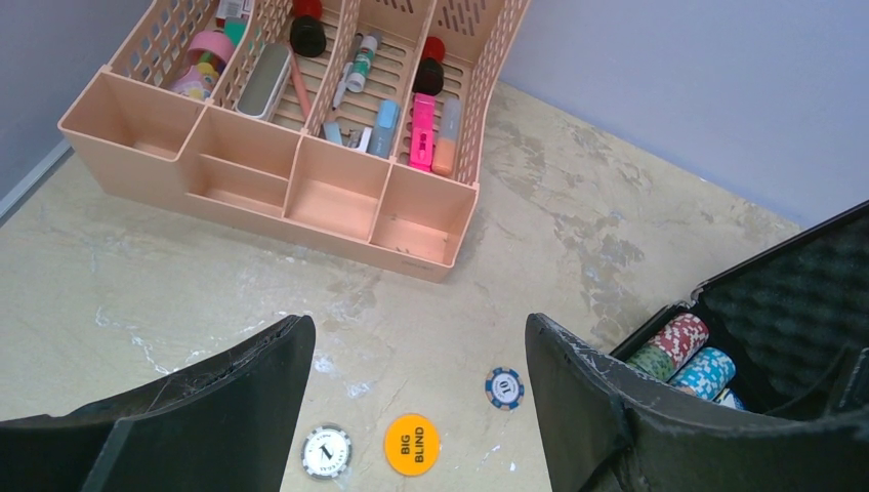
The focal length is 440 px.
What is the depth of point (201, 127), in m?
0.360
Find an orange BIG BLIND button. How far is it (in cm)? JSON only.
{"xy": [411, 445], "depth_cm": 37.7}
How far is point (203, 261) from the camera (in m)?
0.394
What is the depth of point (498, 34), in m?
0.479
